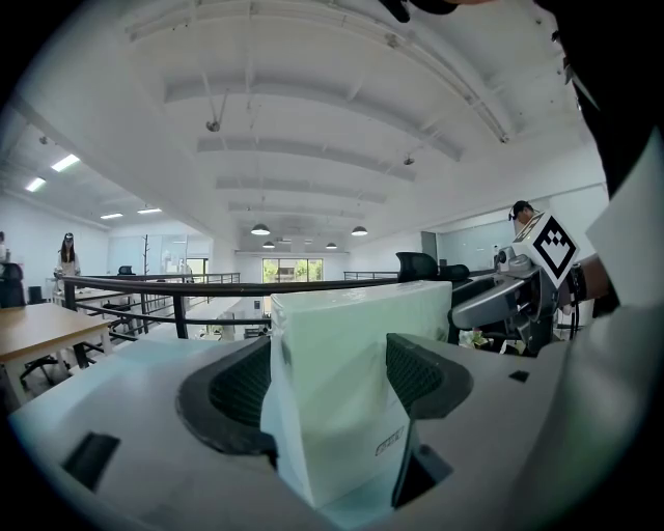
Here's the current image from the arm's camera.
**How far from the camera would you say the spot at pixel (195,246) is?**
179.6 in

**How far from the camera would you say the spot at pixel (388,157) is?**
131.6 in

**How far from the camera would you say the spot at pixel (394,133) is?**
99.6 in

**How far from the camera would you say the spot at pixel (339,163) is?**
136.8 in

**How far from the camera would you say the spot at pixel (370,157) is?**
133.5 in

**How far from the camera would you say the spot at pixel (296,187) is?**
174.3 in

